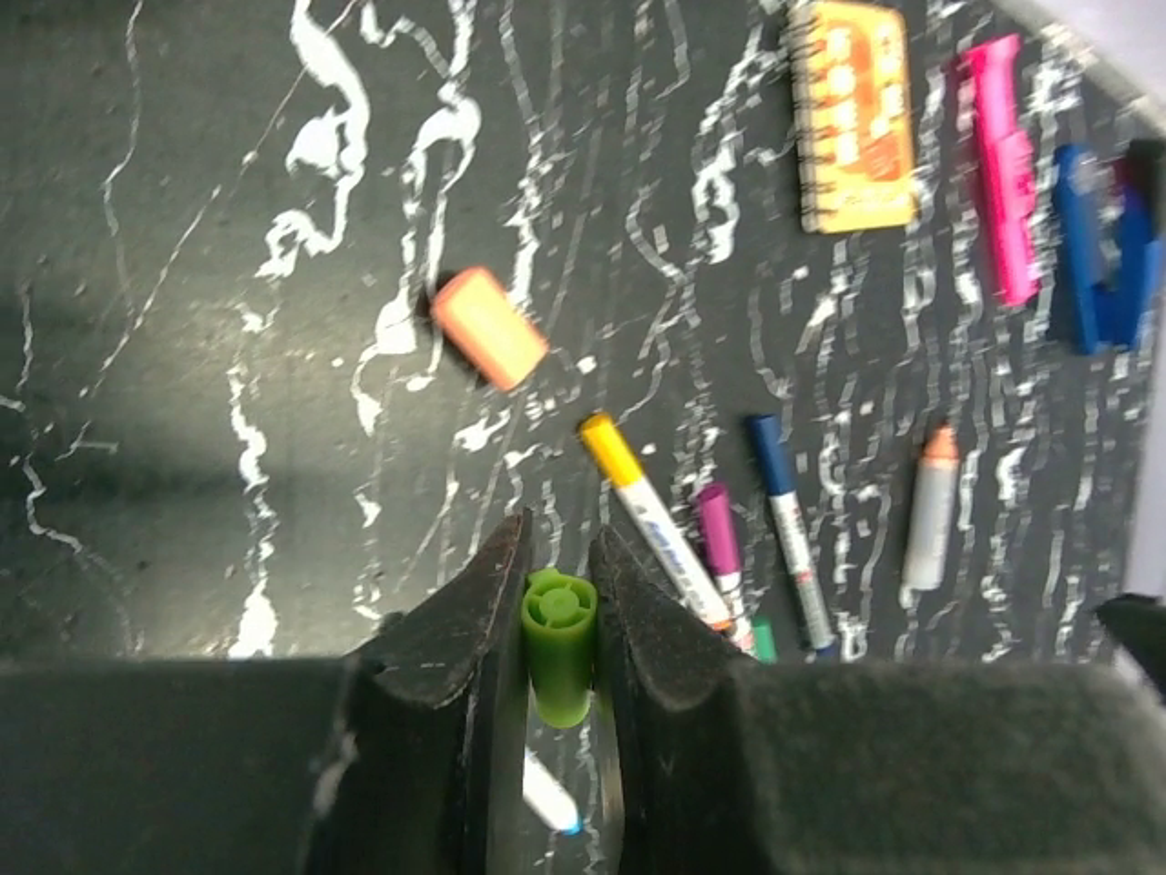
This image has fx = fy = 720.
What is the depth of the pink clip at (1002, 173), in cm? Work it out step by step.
Real size ≈ 16.1 cm
Edge pixels: (987, 41), (1018, 305)
Apparent size = √((1018 − 987)² + (305 − 41)²) = 266 px
Depth = focal length × real size ÷ apparent size = 720 × 16.1 ÷ 266 = 43.6 cm
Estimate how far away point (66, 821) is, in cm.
2.9
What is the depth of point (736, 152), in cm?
32.1
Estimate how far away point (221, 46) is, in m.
0.21
